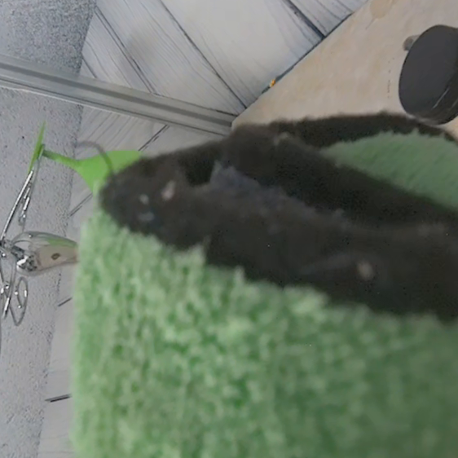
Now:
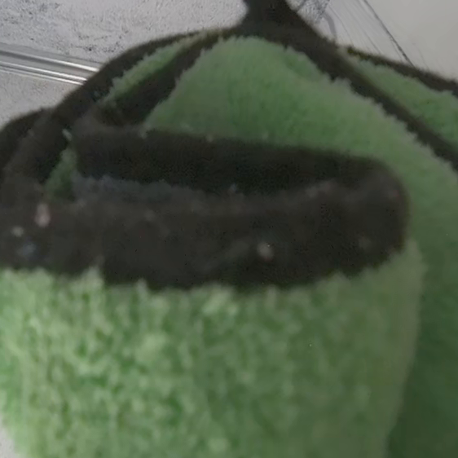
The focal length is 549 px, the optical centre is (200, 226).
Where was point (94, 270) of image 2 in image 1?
moved
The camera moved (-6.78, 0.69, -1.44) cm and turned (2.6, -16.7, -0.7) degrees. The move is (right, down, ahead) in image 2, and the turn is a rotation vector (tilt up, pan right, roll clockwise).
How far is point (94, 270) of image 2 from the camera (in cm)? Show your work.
Match in image 1: it moved, so can't triangulate
Depth by eye ≈ 5.0 cm
